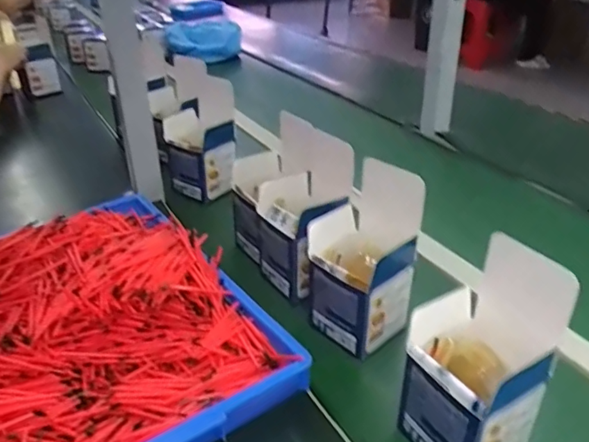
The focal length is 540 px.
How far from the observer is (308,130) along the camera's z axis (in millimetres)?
717

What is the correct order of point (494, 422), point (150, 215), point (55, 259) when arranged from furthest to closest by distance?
point (150, 215), point (55, 259), point (494, 422)

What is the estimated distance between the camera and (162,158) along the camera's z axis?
929mm

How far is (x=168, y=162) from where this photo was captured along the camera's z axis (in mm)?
914

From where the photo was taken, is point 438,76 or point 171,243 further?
point 438,76

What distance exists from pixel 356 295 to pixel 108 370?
0.814 feet

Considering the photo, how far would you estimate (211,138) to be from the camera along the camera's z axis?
0.872m

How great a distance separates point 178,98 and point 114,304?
2.061 feet

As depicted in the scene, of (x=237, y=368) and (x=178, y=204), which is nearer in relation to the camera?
(x=237, y=368)

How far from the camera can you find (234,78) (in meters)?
1.729

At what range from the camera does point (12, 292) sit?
54.8cm

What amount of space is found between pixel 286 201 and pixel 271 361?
0.762ft

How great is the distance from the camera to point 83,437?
0.442 meters

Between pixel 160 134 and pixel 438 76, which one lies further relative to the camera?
pixel 438 76

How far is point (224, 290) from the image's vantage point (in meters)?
0.583

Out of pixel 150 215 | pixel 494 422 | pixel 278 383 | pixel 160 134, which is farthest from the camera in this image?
pixel 160 134

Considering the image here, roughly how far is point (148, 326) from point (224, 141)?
0.440 m

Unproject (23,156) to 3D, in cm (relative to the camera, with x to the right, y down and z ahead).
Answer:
(-52.8, -12.7, 104.9)

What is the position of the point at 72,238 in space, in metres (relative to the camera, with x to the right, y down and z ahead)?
(-0.248, 0.020, 0.600)

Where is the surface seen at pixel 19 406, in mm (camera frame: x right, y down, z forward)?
(-228, 153, 445)

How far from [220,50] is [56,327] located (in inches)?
54.94

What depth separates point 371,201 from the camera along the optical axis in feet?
1.943

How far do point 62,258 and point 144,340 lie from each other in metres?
0.135
